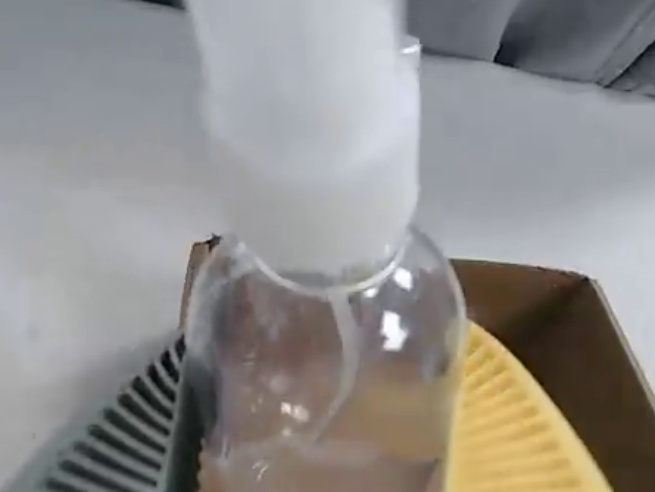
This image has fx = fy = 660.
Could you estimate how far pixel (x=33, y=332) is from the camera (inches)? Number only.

9.8

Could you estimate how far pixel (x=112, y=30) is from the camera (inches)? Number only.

16.2

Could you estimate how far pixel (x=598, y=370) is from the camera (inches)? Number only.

9.7

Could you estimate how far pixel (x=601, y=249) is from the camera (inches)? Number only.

15.1

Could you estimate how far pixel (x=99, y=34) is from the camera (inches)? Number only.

15.9

